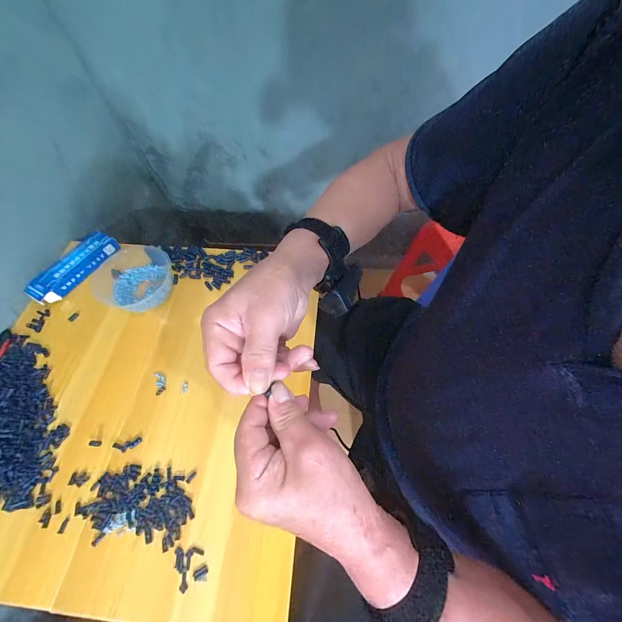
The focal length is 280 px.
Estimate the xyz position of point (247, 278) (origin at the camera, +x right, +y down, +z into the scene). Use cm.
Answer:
(-5.1, -2.6, 22.6)

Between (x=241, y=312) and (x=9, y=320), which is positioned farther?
(x=9, y=320)

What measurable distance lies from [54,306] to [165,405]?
1.068ft

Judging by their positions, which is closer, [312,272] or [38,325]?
[312,272]

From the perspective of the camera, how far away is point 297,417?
20.4 centimetres

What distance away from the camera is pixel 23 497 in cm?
40.2

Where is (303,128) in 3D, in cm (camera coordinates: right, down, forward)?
(-1.8, -43.7, 66.4)

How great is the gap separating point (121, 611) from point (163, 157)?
3.163 feet

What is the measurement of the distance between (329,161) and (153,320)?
62.6 cm

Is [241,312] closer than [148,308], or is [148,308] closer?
[241,312]

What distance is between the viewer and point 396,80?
576 mm

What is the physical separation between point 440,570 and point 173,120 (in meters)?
0.927

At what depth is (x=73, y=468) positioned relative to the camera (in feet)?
1.371

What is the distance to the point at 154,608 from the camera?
351 millimetres

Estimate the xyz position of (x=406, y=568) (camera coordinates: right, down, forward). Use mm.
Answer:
(59, 159, 172)

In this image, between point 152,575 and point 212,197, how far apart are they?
920 mm

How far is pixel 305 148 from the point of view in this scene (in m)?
0.732

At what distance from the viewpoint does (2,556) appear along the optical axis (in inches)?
14.60

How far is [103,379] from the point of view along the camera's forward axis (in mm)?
482

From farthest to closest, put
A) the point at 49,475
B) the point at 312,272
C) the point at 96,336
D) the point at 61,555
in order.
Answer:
the point at 96,336 > the point at 49,475 > the point at 61,555 > the point at 312,272

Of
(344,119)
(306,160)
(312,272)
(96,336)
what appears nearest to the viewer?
(312,272)

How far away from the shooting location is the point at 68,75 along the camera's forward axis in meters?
0.600
